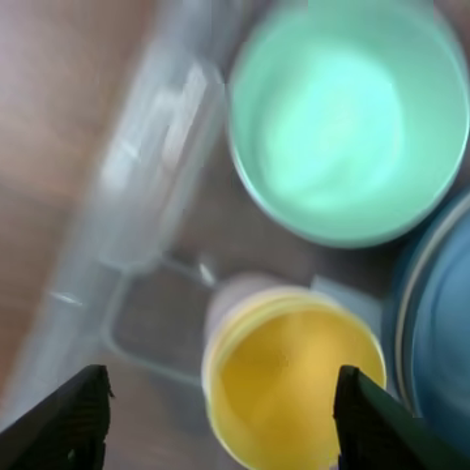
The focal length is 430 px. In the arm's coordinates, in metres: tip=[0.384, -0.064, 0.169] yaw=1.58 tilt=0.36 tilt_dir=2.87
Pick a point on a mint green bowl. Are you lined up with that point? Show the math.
Mint green bowl: at (350, 82)
Going straight down, the gripper lands at: (194, 256)
Error right in the picture ≈ 0.087 m
Error up in the picture ≈ 0.105 m
Picture right, in the arm's axes = (cos(yaw), sin(yaw)) = (cos(1.58), sin(1.58)) = (-0.009, 1.000)
Picture up, in the arm's axes = (-sin(yaw), cos(yaw)) = (-1.000, -0.009)
Move = error right · picture right + error up · picture up = 0.087 · (-0.009, 1.000) + 0.105 · (-1.000, -0.009) = (-0.106, 0.086) m
Target = tip + move = (0.384, -0.064) + (-0.106, 0.086) = (0.278, 0.022) m
Distance to move = √((-0.106)² + 0.086²) = 0.136 m
Lined up (within 0.02 m)? 0.136 ≥ 0.02, so no
